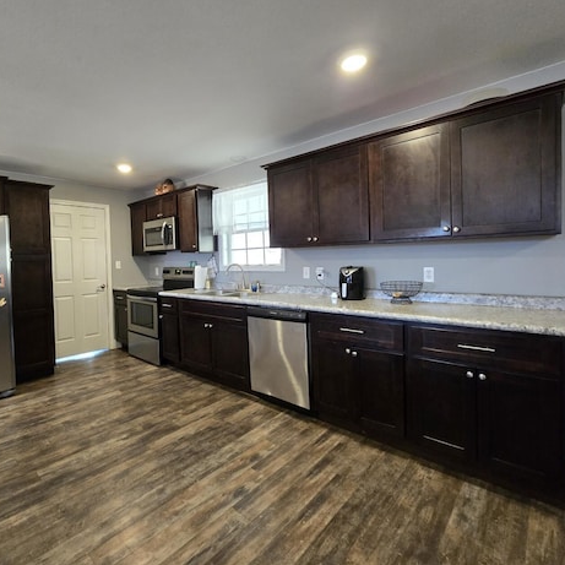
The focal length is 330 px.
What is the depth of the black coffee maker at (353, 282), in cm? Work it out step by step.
Endpoints: (351, 265), (351, 300)
Physical span ≈ 28.8 cm
Span in pixels = 300 − 265 = 35 px
Depth = focal length × physical span ÷ span in pixels = 330 × 28.8 ÷ 35 = 271.5 cm
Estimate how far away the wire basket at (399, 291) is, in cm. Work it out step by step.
Endpoints: (380, 288), (422, 288)
Physical span ≈ 32.9 cm
Span in pixels = 422 − 380 = 42 px
Depth = focal length × physical span ÷ span in pixels = 330 × 32.9 ÷ 42 = 258.5 cm
